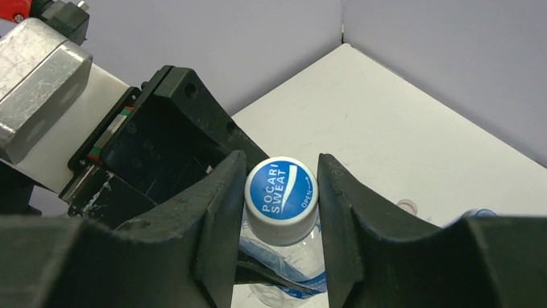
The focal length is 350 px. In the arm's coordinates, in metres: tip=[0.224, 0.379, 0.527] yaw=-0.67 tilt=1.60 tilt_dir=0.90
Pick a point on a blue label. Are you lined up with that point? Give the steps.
Blue label: at (281, 189)
Spot straight below the gripper: below the picture
Offset right in the picture: about 0.001 m
Offset up in the picture: about -0.016 m (as if seen from straight overhead; perspective puts the point's pixel above the landing spot)
Picture right, in the arm's axes = (cos(yaw), sin(yaw)) = (cos(-0.67), sin(-0.67)) = (0.784, -0.621)
Picture up, in the arm's axes = (-sin(yaw), cos(yaw)) = (0.621, 0.784)
Move = offset right * picture right + offset up * picture up = 0.001 * (0.784, -0.621) + (-0.016) * (0.621, 0.784) = (-0.009, -0.013) m
New position = tip + move = (0.224, 0.379) + (-0.009, -0.013) = (0.215, 0.366) m
Length of the move = sqrt((-0.009)^2 + (-0.013)^2) = 0.016 m
Lined up (within 0.02 m)? 0.016 < 0.02, so yes
